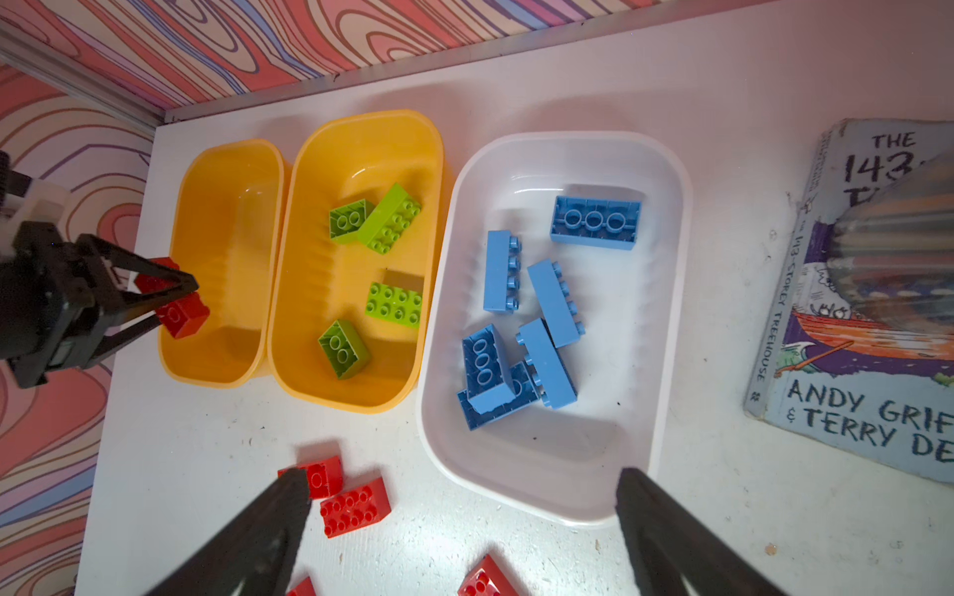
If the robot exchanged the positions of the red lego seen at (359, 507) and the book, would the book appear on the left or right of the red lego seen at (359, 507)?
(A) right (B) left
(B)
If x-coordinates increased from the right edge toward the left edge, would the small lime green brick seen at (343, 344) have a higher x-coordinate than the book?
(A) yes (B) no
(A)
